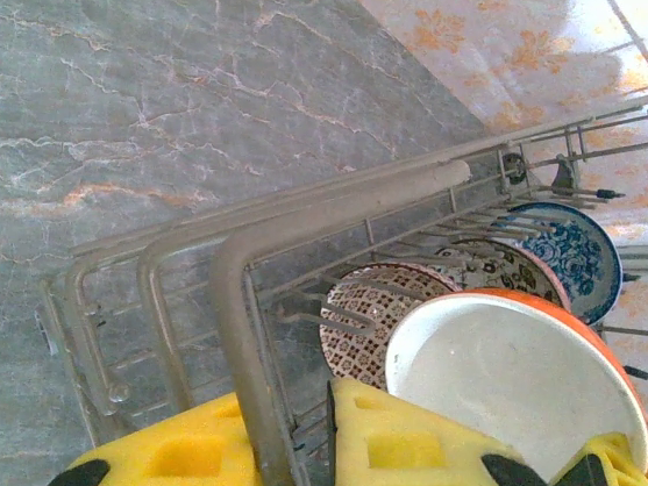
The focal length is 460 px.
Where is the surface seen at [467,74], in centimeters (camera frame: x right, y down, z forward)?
(14.6, -17.2, 47.2)

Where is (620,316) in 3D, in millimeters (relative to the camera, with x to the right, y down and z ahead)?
(437, 109, 694)

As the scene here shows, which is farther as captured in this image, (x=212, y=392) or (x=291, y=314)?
(x=291, y=314)

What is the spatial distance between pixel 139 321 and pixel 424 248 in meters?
0.265

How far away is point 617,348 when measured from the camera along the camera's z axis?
2.229ft

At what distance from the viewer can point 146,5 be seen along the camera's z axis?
29.9cm

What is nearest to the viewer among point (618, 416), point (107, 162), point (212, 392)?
point (618, 416)

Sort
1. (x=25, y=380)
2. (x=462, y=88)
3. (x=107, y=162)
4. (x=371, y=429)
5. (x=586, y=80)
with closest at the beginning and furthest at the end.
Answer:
(x=371, y=429) < (x=25, y=380) < (x=107, y=162) < (x=586, y=80) < (x=462, y=88)

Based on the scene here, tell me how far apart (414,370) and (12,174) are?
251 mm

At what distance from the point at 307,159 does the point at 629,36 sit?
28.4cm

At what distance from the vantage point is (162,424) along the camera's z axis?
72 millimetres

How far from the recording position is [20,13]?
0.833ft

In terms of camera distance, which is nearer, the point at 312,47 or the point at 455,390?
the point at 455,390

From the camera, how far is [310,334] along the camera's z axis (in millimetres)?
370

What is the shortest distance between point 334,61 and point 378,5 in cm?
7.6

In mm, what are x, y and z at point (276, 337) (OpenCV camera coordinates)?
(-37, 73, 350)

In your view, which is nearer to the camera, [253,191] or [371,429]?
[371,429]

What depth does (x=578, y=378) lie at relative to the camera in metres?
0.217

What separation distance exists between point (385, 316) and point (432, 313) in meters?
0.096

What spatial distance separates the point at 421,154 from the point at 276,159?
0.174 m

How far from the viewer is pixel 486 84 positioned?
47.8 cm

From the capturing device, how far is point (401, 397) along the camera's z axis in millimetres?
256

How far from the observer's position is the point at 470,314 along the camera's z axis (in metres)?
0.239
